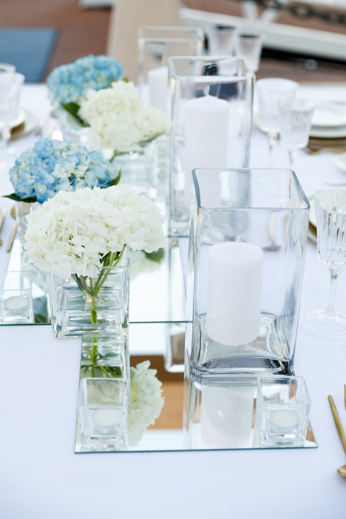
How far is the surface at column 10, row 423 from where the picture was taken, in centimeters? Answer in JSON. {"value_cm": 114.2}
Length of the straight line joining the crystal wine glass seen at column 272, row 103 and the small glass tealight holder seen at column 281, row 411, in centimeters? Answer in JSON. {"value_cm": 72.3}
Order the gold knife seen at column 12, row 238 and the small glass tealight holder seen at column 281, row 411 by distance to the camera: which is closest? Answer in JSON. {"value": "small glass tealight holder"}
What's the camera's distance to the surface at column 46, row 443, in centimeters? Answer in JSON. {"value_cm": 111.5}
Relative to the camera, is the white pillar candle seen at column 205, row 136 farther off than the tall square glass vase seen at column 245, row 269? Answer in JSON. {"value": true}
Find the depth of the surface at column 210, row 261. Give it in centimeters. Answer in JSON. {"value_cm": 118.7}
